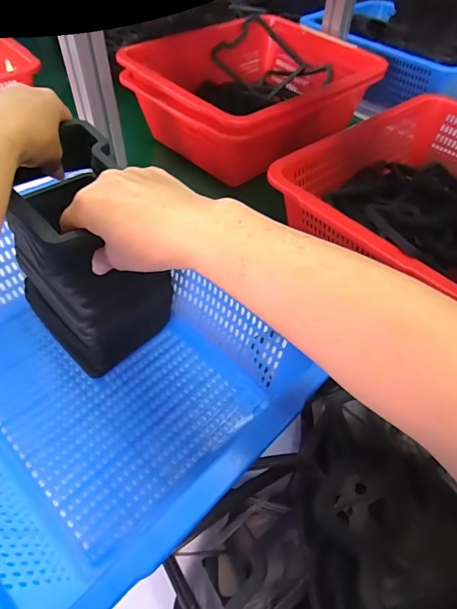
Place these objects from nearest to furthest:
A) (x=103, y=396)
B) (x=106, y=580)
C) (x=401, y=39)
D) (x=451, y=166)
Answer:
(x=106, y=580) → (x=103, y=396) → (x=451, y=166) → (x=401, y=39)

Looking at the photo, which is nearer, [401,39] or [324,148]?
[324,148]

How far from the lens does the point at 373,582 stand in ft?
0.75

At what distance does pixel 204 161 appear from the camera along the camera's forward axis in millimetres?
700

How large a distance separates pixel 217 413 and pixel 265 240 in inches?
9.89

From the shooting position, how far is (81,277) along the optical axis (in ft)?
1.09

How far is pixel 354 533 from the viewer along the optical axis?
25.2cm

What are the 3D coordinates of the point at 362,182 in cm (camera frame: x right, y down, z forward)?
(20.3, -18.4, 61.8)

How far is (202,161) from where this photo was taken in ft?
2.32

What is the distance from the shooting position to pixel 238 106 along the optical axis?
78.9cm

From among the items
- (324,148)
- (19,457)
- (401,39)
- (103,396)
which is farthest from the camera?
(401,39)

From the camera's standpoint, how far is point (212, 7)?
0.84 metres

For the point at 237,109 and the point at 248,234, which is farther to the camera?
the point at 237,109

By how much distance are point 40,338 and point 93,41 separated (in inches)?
14.36

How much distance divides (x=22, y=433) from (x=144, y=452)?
4.82 inches

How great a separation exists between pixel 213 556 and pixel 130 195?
28.1 cm

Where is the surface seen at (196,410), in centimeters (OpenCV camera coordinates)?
(-3.4, 11.0, 42.4)

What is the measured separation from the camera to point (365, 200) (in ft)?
1.85

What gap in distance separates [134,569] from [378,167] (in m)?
0.62

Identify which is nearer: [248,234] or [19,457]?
[248,234]

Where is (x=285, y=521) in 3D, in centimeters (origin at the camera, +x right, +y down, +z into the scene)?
(4.6, 17.6, 33.2)

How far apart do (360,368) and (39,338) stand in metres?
0.40

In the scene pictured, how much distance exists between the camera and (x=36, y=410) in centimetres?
41.8
